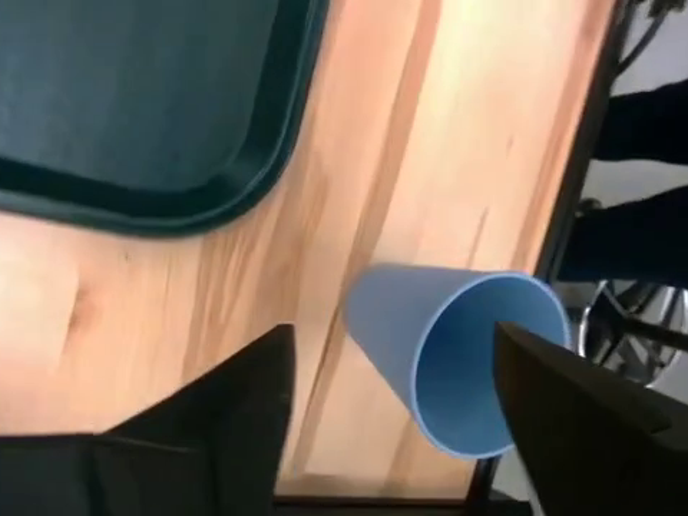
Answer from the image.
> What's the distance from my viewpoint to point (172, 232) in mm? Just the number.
229
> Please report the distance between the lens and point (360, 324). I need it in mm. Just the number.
258
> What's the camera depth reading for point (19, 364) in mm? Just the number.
229
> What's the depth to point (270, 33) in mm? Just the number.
248
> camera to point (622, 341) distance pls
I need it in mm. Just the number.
1323
